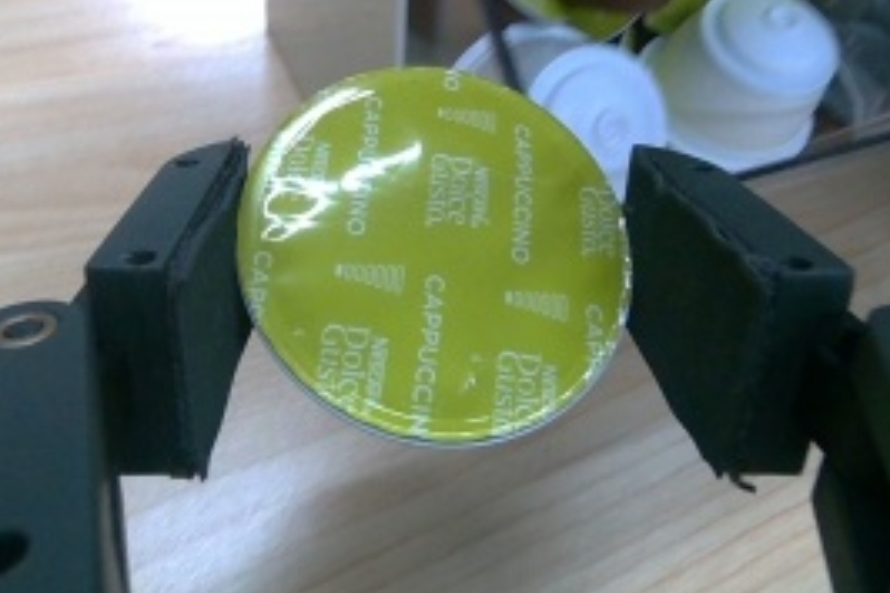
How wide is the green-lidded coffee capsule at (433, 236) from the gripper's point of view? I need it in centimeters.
5.1 centimeters.
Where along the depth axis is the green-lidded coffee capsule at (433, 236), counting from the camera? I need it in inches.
3.7 inches.
